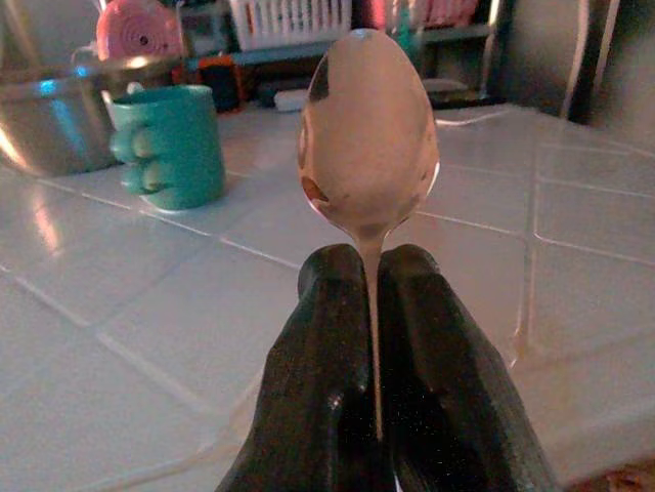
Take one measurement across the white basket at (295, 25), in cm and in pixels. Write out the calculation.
Real span ≈ 19.8 cm
Edge pixels: (235, 25), (349, 25)
Apparent span = 349 - 235 = 114 px
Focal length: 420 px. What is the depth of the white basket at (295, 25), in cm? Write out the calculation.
Distance = focal length × real span / apparent span = 420 × 19.8 / 114 = 72.9 cm
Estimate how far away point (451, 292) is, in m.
0.076
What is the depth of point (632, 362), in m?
0.181
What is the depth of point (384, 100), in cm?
11.5
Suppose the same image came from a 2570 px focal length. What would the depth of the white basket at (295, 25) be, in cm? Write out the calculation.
Distance = focal length × real span / apparent span = 2570 × 19.8 / 114 = 446.4 cm
